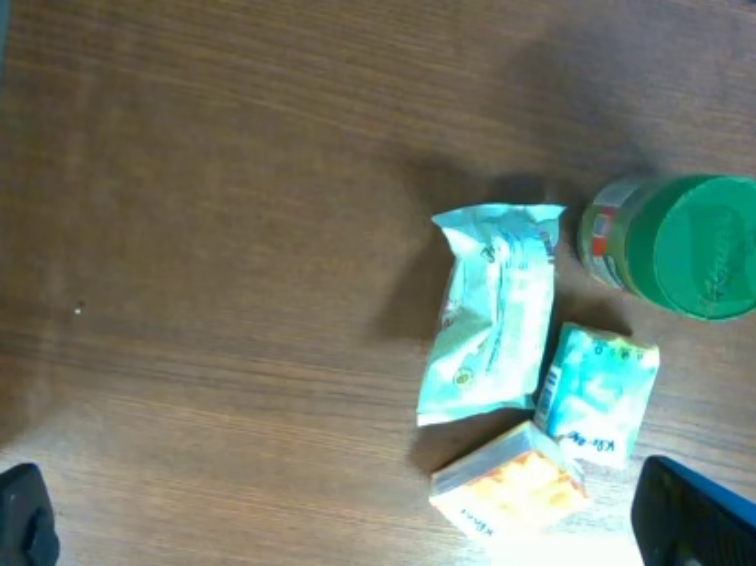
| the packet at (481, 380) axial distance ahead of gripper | 0.192 meters |
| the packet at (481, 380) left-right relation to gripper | right |
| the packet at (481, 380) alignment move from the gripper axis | right 0.072 meters, then down 0.114 meters |
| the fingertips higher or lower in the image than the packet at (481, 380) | lower |
